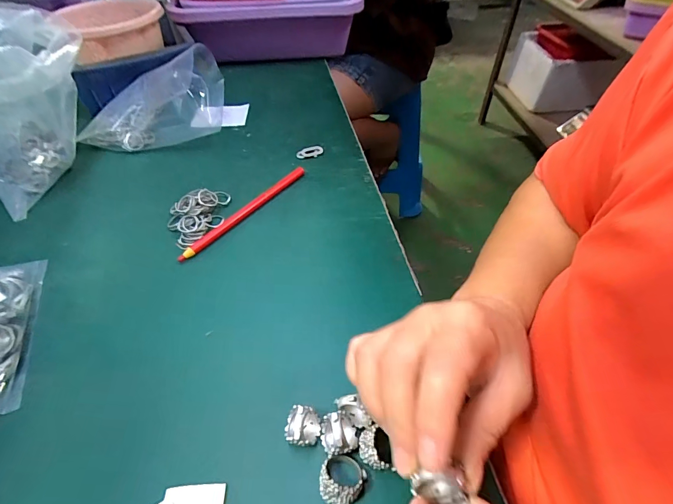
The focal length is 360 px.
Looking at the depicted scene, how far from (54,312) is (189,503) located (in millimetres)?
206

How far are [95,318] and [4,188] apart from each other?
23.1 cm

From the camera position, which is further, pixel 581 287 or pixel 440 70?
pixel 440 70

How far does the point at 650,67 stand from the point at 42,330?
44.3cm

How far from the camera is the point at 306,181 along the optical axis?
41.2 cm

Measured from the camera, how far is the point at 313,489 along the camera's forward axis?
0.731 feet

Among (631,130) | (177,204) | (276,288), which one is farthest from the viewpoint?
(177,204)

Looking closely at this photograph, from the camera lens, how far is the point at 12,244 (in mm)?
361

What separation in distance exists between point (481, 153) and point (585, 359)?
1.526 m

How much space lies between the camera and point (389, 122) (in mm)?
1056

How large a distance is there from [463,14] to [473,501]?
237.0cm

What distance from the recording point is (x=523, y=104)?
5.069ft

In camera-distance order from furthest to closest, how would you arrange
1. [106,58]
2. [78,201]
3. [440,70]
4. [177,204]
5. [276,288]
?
[440,70] → [106,58] → [78,201] → [177,204] → [276,288]

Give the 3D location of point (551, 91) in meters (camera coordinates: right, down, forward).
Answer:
(0.760, -0.567, 1.277)

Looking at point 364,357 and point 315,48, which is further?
point 315,48

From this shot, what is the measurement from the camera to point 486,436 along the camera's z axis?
0.179 metres

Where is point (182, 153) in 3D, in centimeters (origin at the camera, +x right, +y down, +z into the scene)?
(-19.7, -12.6, 46.0)

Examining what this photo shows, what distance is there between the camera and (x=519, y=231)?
0.288 meters

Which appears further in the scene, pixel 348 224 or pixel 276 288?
pixel 348 224

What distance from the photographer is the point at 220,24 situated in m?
0.550

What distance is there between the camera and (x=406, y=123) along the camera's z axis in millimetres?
1096

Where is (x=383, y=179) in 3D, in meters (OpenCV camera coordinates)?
(0.163, -0.255, 1.259)

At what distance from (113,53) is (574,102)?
148.5 centimetres
